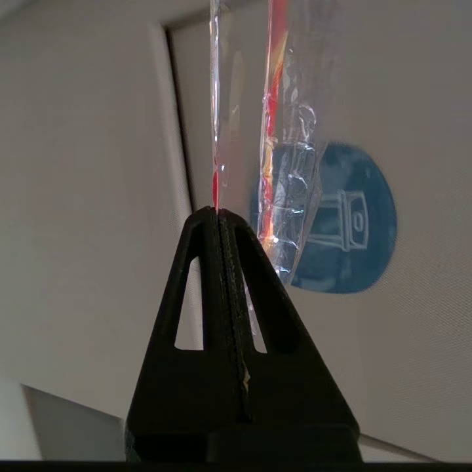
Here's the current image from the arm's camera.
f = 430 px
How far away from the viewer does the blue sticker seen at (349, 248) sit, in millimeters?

261 mm.

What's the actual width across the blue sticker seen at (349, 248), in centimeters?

4.7 cm or so.

